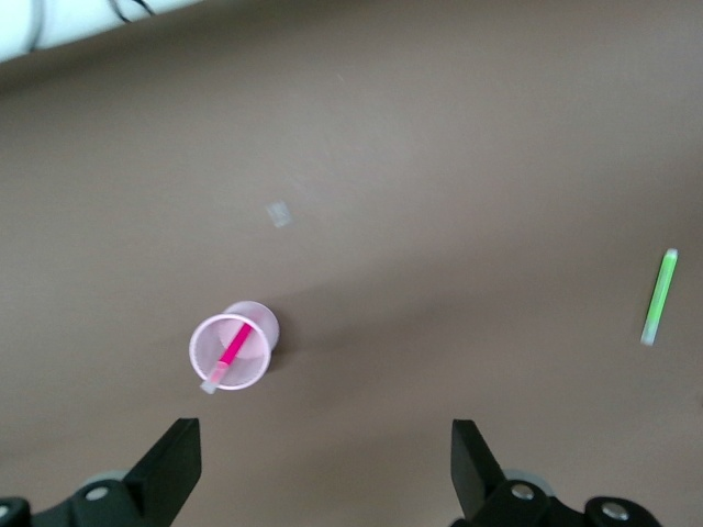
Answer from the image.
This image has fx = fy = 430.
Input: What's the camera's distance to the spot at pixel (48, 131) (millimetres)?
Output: Approx. 535 millimetres
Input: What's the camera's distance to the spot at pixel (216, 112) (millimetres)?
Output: Approx. 540 millimetres
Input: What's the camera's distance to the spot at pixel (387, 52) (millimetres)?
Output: Approx. 539 millimetres
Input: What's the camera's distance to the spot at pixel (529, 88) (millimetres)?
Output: Approx. 551 millimetres
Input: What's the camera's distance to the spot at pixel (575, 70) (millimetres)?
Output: Approx. 550 millimetres
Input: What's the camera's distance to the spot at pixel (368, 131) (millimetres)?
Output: Approx. 550 millimetres
